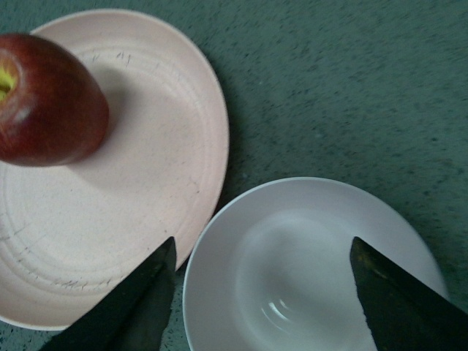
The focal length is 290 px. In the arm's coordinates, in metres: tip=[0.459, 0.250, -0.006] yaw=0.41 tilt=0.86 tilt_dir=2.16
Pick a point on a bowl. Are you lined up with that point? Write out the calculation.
Bowl: at (292, 271)
Spot straight below the gripper: (275, 258)
Offset right in the image ≈ 0.011 m
Offset up in the image ≈ -0.008 m
Image right, in the arm's axes = (cos(yaw), sin(yaw)) = (cos(0.41), sin(0.41)) = (0.917, 0.399)
Image up, in the arm's axes = (-sin(yaw), cos(yaw)) = (-0.399, 0.917)
Move = offset right × image right + offset up × image up = 0.011 × (0.917, 0.399) + (-0.008) × (-0.399, 0.917) = (0.013, -0.003) m
Target = tip + move = (0.459, 0.250) + (0.013, -0.003) = (0.472, 0.247) m
Length of the move = √(0.013² + (-0.003)²) = 0.013 m
Lined up (within 0.02 m)? 0.013 < 0.02, so yes
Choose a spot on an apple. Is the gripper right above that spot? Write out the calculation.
Apple: at (47, 102)
Spot straight below the gripper: (275, 258)
Offset right in the image ≈ -0.117 m
Offset up in the image ≈ 0.079 m
Image right, in the arm's axes = (cos(yaw), sin(yaw)) = (cos(0.41), sin(0.41)) = (0.917, 0.399)
Image up, in the arm's axes = (-sin(yaw), cos(yaw)) = (-0.399, 0.917)
Move = offset right × image right + offset up × image up = -0.117 × (0.917, 0.399) + 0.079 × (-0.399, 0.917) = (-0.139, 0.026) m
Target = tip + move = (0.459, 0.250) + (-0.139, 0.026) = (0.320, 0.276) m
Length of the move = √((-0.139)² + 0.026²) = 0.141 m
Lined up (within 0.02 m)? 0.141 ≥ 0.02, so no
